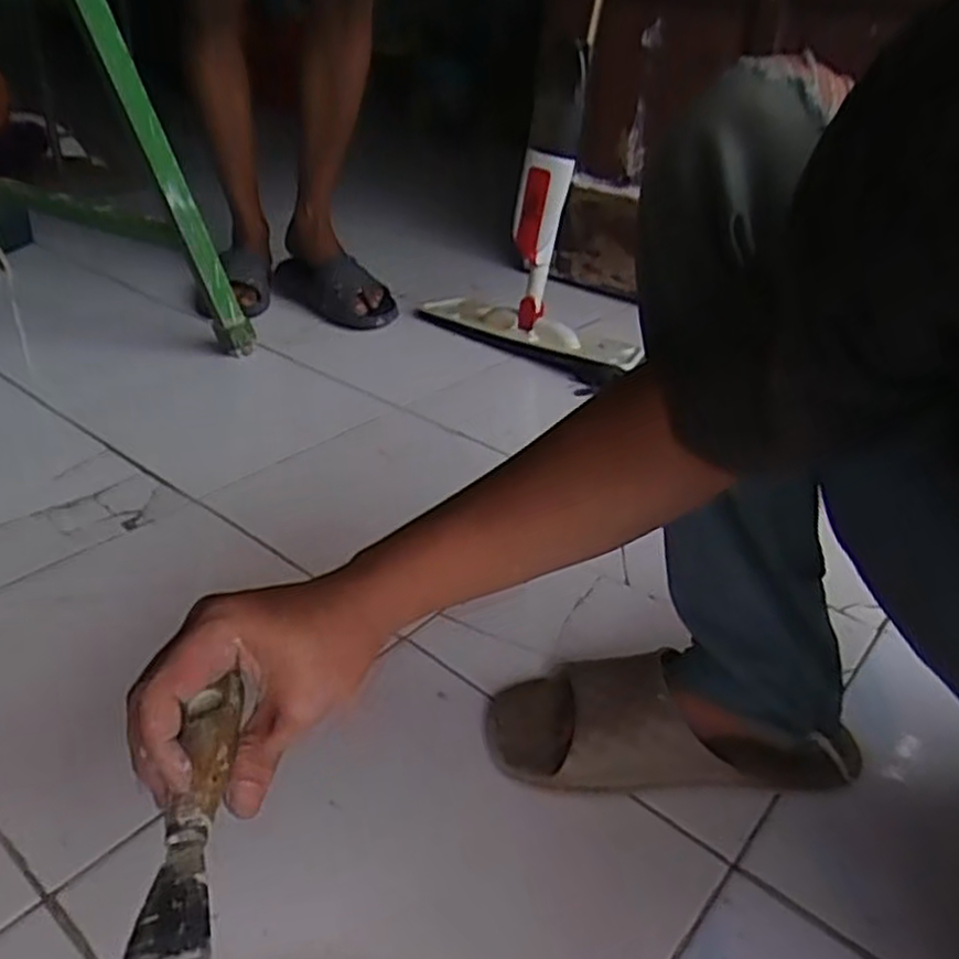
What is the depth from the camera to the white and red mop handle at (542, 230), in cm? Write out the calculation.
Opposite edges: (552, 154), (521, 329)
Actual size across the line of sight ~ 26.5 cm
Apparent size = sqrt((552 - 521)**2 + (329 - 154)**2) = 178 px
Focal length ~ 810 px
Depth = focal length * actual size / apparent size = 810 * 26.5 / 178 = 120.6 cm
